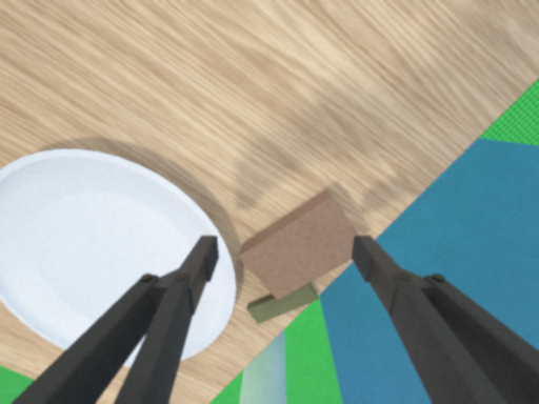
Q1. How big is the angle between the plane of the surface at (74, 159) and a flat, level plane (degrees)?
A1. 33

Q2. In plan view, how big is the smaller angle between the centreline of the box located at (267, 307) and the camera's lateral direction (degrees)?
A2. 30

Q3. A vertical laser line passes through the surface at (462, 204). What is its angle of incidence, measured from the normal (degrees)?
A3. 90

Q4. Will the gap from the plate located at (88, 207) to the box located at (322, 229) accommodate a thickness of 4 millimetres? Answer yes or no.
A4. yes

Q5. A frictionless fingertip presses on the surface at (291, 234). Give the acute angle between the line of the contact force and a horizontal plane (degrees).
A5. 90

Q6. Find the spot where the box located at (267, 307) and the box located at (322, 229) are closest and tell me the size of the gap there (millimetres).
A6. 6

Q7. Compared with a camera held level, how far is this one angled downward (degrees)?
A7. 69

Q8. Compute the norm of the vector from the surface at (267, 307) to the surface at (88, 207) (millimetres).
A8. 169

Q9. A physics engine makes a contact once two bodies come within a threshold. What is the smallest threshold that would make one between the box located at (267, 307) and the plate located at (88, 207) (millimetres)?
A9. 15

